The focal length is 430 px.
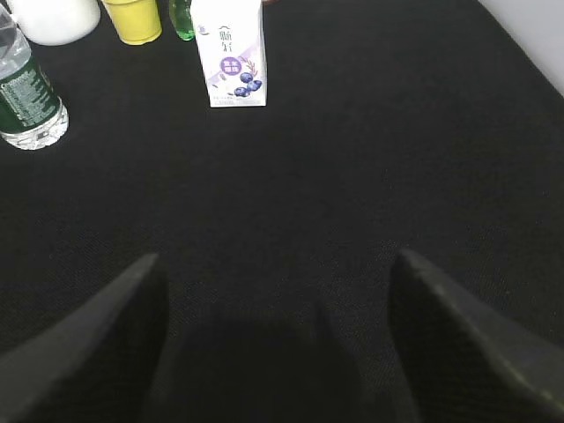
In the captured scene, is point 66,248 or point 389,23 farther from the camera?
point 389,23

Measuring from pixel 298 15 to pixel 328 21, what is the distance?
1.38 inches

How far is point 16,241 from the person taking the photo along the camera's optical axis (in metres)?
0.323

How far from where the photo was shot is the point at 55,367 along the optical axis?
2.68 inches

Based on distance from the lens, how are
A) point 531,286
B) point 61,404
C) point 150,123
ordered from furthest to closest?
point 150,123 → point 531,286 → point 61,404

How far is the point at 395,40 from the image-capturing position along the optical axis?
445 millimetres

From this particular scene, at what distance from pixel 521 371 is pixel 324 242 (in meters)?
0.244

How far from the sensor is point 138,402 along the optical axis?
9.9 centimetres

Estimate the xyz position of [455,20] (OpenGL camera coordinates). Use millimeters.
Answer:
(181, 185, -462)

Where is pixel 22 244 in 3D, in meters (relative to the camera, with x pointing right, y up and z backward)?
(-0.192, -0.036, -0.321)

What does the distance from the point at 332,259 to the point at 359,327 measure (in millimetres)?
50

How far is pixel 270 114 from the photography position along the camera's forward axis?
15.38 inches

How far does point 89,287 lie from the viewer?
0.298m

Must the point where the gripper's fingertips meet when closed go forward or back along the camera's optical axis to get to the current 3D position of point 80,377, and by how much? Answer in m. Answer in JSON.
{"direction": "back", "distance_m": 0.051}

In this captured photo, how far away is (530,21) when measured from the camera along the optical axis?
457mm

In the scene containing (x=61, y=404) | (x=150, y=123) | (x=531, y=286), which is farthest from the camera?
(x=150, y=123)

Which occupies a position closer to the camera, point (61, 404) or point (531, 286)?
point (61, 404)

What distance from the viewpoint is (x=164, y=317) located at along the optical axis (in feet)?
0.383

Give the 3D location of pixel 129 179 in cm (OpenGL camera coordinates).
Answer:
(-12.6, 1.3, -35.3)

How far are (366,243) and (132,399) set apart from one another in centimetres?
23.2

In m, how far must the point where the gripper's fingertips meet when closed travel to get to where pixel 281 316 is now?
0.167

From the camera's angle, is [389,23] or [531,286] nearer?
[531,286]

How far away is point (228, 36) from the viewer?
34.9cm

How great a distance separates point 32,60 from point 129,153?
100 millimetres

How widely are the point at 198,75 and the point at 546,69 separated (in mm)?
347

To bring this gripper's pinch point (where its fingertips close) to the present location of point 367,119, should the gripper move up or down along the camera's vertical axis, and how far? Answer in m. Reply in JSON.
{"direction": "up", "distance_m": 0.092}

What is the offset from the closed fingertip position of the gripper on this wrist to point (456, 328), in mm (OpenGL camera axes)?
(34, 0, 38)
